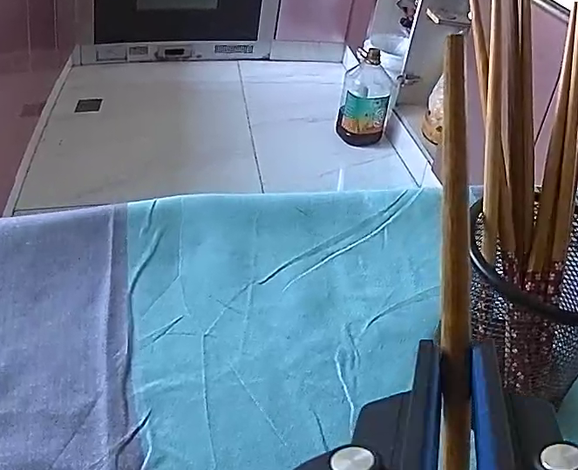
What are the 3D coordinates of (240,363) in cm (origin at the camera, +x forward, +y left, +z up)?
(27.2, 2.7, -6.5)

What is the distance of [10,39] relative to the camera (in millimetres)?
1316

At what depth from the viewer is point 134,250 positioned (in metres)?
0.320

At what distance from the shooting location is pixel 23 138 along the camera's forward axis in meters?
1.581

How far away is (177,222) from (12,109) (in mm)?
1378

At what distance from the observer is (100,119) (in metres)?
1.869

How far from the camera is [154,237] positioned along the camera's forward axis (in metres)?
0.328

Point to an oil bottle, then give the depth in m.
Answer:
(362, 101), 1.768 m

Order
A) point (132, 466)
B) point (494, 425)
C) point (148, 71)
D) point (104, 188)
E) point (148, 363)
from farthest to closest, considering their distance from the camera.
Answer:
1. point (148, 71)
2. point (104, 188)
3. point (148, 363)
4. point (132, 466)
5. point (494, 425)

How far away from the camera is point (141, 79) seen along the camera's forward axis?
2132mm

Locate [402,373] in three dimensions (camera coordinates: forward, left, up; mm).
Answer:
(274, -58, -74)

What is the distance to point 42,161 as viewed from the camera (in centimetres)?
165.3

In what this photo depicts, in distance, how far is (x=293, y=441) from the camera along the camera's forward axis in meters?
0.239

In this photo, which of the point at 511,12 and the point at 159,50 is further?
the point at 159,50

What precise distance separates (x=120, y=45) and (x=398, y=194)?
2.147 m

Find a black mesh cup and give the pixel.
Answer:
[556,306]

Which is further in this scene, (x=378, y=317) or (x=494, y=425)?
(x=378, y=317)

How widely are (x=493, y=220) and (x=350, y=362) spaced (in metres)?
0.107

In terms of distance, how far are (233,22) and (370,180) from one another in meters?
1.061
